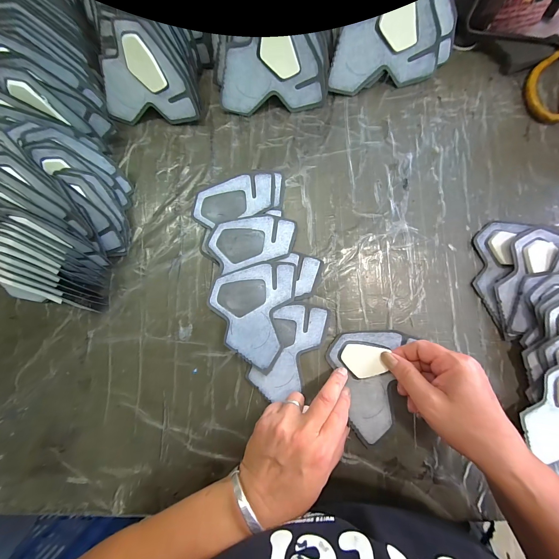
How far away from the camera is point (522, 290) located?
0.907ft

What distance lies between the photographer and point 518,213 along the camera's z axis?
11.61 inches

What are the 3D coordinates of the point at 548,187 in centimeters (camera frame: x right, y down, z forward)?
(31.2, -10.6, 29.5)

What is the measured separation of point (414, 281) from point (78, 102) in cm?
44.8

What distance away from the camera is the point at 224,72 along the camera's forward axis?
309mm

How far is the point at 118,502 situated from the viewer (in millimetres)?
294

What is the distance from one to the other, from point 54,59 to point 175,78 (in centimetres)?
13.6

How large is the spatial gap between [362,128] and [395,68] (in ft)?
0.24

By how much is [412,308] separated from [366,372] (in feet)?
0.30

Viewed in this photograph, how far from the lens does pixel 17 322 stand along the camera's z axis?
12.97 inches

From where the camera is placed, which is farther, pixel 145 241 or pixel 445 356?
pixel 145 241

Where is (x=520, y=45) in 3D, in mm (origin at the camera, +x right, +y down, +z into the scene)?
(279, -271, 294)

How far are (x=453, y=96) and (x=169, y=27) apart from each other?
13.56 inches

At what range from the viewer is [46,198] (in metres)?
0.27

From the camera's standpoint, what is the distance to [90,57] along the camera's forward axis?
0.33 m

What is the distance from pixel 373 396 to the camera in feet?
0.95

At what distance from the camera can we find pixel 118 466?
0.30 metres

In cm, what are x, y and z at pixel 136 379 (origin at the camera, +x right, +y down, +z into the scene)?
(-17.6, 12.3, 31.2)

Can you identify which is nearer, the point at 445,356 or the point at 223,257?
the point at 445,356

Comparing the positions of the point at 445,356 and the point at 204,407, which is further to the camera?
the point at 204,407

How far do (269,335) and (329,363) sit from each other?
0.256 ft
